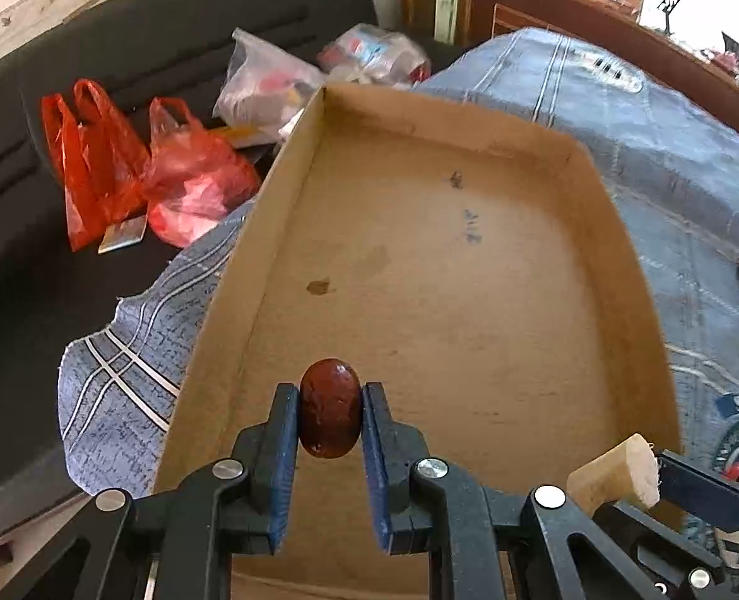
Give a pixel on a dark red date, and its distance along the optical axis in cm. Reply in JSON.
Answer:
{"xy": [330, 416], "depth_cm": 11.0}

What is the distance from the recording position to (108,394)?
0.156 metres

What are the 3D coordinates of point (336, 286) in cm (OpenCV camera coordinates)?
(-1.7, -0.7, 19.2)

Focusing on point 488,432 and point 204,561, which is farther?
point 488,432

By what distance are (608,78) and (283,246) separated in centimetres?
57.0

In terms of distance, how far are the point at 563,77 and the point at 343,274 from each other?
0.456 metres

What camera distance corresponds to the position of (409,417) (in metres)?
0.159

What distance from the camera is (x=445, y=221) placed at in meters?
0.228

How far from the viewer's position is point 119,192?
705 millimetres

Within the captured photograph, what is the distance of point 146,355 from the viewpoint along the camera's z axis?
0.167 metres

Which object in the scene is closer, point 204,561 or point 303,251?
point 204,561

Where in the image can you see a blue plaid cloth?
(681, 176)

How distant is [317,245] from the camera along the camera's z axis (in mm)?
206

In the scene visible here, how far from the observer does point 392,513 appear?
0.239 ft

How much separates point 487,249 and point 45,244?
94.2cm

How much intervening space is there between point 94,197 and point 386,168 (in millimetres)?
735

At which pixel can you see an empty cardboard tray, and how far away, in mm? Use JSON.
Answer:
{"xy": [630, 258], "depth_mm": 193}

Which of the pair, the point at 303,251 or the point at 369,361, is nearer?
the point at 369,361

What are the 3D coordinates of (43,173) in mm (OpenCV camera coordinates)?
(-738, -292, 623)

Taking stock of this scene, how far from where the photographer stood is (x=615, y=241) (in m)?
0.208
